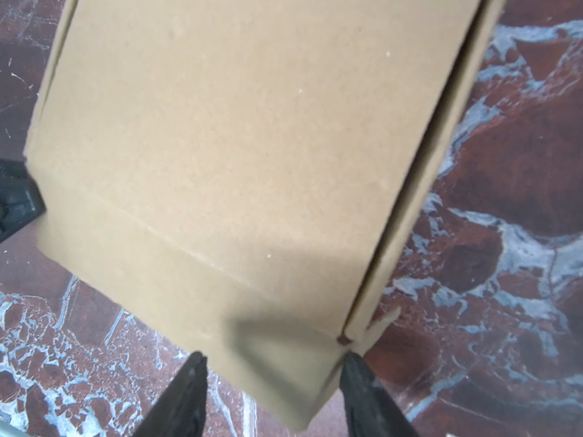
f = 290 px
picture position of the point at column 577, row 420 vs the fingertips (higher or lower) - Lower.
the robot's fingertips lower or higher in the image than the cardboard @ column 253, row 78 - Lower.
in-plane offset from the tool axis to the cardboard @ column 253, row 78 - Left by 0.4 centimeters / up by 7.9 centimeters.
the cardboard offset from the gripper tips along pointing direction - 4.2 centimeters.
